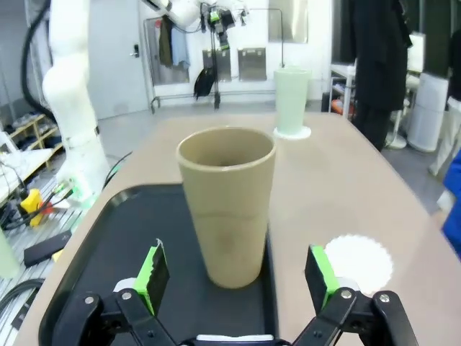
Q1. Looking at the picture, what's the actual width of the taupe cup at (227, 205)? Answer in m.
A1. About 0.072m across.

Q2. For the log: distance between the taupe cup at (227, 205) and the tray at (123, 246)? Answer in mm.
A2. About 211mm apart.

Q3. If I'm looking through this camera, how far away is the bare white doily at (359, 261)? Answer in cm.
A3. It's roughly 29.6cm from the lens.

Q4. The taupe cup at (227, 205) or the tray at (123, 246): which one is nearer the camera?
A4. The taupe cup, I think.

